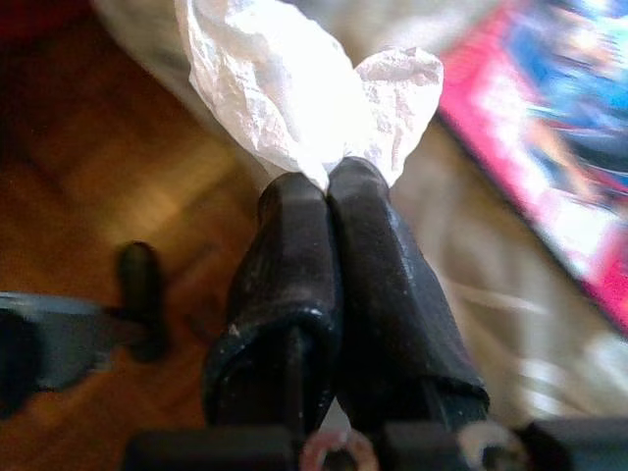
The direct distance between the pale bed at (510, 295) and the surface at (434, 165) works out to 8.7 centimetres.
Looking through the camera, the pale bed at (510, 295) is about 22.2 centimetres away.
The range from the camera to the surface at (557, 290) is 21.6 centimetres.
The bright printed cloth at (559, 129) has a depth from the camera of 20.3 centimetres.
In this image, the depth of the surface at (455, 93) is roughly 19.9 centimetres.
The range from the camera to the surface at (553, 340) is 22.4 centimetres.
